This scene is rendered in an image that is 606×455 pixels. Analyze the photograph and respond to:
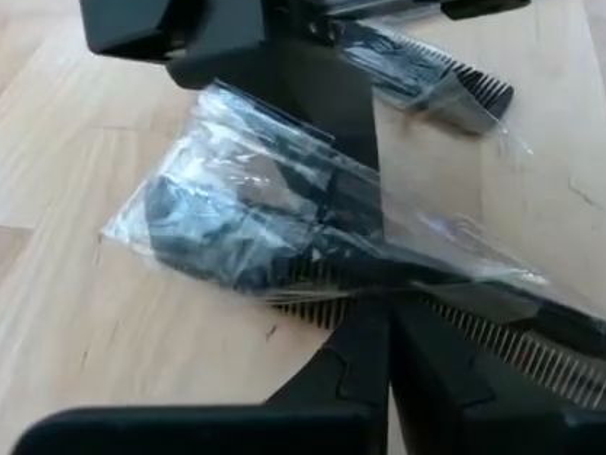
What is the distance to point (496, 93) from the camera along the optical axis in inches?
6.30

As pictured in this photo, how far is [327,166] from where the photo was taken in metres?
0.106

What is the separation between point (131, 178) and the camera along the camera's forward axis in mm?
159

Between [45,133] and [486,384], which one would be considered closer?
[486,384]

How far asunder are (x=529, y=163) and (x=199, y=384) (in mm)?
117

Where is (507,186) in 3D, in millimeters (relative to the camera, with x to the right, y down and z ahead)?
(63, -13, 141)

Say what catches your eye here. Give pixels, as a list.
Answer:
- wrapped comb (366, 255)

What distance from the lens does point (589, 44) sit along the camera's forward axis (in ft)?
0.576

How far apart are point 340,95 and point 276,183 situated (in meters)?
0.030

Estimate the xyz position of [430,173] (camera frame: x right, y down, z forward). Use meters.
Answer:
(0.041, -0.017, 0.147)

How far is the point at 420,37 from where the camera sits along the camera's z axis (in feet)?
0.615

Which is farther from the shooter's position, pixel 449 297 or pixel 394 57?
pixel 394 57

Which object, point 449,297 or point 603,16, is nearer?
point 449,297

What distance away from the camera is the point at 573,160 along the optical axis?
14.4cm

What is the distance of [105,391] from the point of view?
119 millimetres

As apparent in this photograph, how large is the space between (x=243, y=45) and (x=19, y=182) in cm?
11.0

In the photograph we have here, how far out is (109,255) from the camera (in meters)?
0.142

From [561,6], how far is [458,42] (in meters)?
0.053
